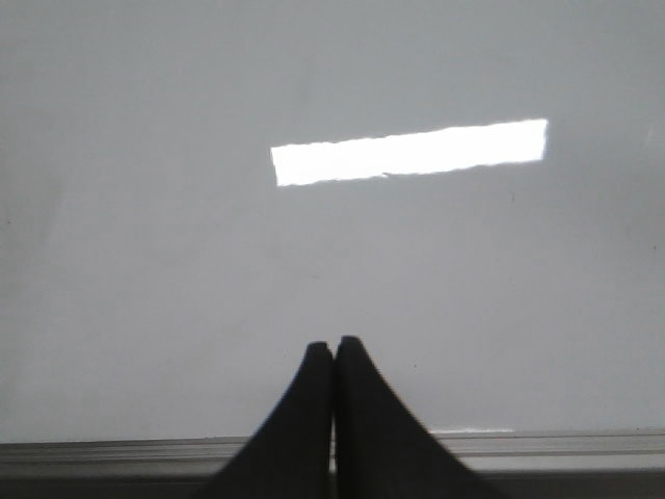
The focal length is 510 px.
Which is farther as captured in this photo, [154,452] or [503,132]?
[503,132]

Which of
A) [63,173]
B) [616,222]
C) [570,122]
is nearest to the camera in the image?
[616,222]

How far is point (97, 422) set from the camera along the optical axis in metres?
0.28

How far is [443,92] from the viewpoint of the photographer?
0.33m

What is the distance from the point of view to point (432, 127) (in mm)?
319

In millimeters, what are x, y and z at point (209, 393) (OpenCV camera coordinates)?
(-70, 85, 282)

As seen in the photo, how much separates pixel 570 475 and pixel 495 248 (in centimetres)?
12.0

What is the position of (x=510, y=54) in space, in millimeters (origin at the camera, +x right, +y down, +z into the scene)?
(112, -118, 329)

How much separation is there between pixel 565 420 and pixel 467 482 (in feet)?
0.75

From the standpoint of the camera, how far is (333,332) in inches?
11.26

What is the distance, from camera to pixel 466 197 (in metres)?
0.30

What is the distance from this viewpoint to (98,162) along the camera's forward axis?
1.104 ft

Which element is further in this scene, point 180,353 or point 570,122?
point 570,122

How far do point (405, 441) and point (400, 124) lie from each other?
27.0 centimetres

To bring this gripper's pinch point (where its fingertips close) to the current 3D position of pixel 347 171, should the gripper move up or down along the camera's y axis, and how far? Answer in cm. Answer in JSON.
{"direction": "up", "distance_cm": 7.4}

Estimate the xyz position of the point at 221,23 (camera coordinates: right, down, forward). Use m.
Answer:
(-0.081, -0.151, 0.360)

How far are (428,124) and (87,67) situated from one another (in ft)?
0.79

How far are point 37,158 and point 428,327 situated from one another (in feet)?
0.91

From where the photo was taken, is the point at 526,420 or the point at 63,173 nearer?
the point at 526,420

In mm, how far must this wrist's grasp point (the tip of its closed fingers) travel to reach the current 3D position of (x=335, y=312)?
172

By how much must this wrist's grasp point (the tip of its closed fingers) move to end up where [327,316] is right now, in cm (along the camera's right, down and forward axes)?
(-0.6, 1.2, 17.2)

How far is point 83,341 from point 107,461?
69 millimetres

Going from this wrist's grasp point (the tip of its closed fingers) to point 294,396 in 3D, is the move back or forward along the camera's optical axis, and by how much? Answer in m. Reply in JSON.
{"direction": "back", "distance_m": 0.029}

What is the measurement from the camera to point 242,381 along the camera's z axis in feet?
0.93

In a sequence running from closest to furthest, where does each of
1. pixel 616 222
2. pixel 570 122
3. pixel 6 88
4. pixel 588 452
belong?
1. pixel 588 452
2. pixel 616 222
3. pixel 570 122
4. pixel 6 88

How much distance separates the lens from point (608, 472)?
25.2 centimetres

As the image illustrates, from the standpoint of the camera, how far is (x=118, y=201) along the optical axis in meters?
0.33
